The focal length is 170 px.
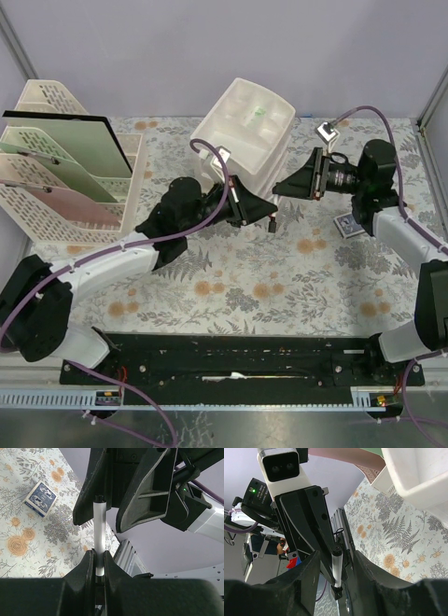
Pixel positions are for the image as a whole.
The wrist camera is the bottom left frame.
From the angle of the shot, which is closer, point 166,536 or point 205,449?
point 205,449

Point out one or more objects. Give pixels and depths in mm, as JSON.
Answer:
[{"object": "blue patterned card box", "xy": [41, 498], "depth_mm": 418}]

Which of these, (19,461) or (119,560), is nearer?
(19,461)

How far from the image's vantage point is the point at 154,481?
6.57 inches

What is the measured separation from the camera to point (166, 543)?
75.3 centimetres

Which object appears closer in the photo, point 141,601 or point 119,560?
point 141,601

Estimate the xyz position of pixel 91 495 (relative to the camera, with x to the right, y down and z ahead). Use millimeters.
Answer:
(-18, -32, 145)

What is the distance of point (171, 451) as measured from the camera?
0.507 ft

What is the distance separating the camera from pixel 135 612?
3.0 centimetres

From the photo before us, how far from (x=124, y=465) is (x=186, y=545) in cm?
64.2

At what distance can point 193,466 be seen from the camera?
0.233m

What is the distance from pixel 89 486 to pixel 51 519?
1.109 ft

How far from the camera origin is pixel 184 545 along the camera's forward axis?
73.4cm

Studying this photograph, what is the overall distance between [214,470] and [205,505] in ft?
1.274

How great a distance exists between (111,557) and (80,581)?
0.155ft

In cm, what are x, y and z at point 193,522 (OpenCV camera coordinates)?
(13.0, -1.6, 27.3)

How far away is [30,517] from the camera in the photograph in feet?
1.290

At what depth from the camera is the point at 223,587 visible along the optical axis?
0.366m
